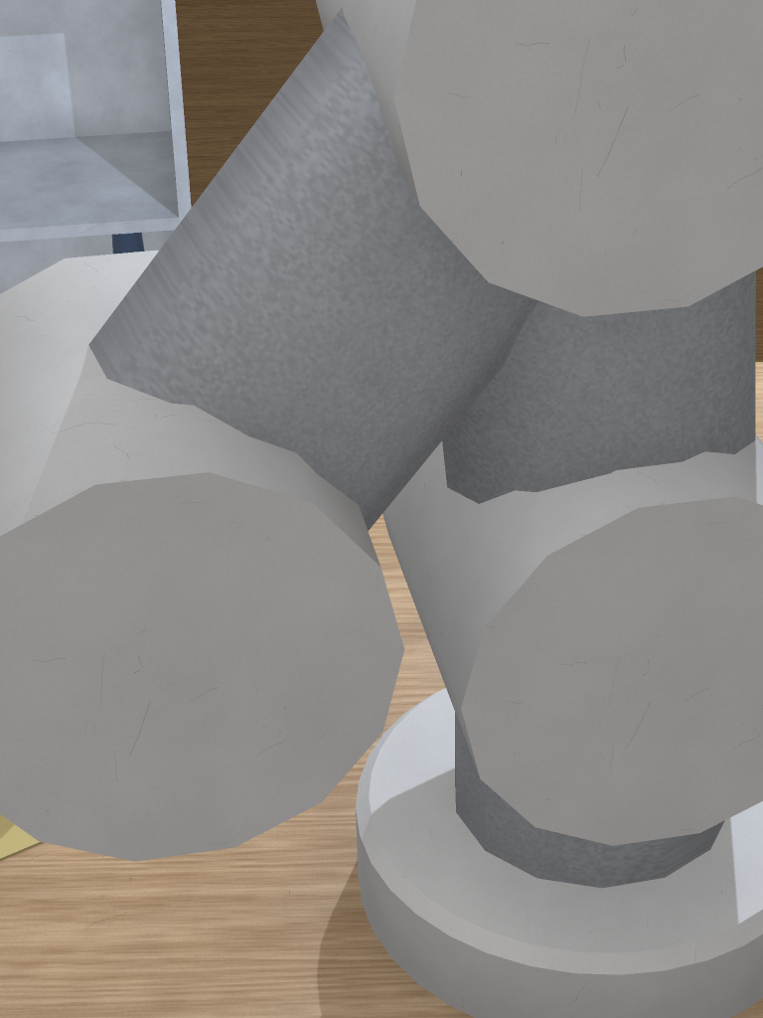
**Question:** Measure the straight-line distance from the spot at (x=304, y=863) to the spot at (x=268, y=426). (Unit: millimetres)
**Answer:** Roughly 212 millimetres.

**Question:** The spot at (x=241, y=971) — depth? (Unit: millimetres)
**Answer:** The camera is 547 millimetres from the spot at (x=241, y=971).

**Question:** I'm checking: the spot at (x=268, y=426) further than 690 millimetres from the camera? Reply YES or NO.
**Answer:** NO.

**Question:** Estimate depth: the spot at (x=683, y=406). (Unit: millimetres)
**Answer:** The spot at (x=683, y=406) sits about 446 millimetres away.

**Question:** What distance separates the spot at (x=424, y=372) from the camera? (Unit: millimetres)
**Answer:** It's about 421 millimetres away.

**Question:** With the spot at (x=561, y=670) as zero, what's the depth of the spot at (x=304, y=863)? (Unit: millimetres)
**Answer:** Something like 128 millimetres.

**Question:** Tell me the distance from the viewpoint to the spot at (x=761, y=734). (Unit: millimetres)
**Answer:** It's about 482 millimetres away.

**Question:** Based on this photo, what's the distance between the spot at (x=561, y=670) and the spot at (x=241, y=971)? (Unit: millimetres)
**Answer:** I get 156 millimetres.

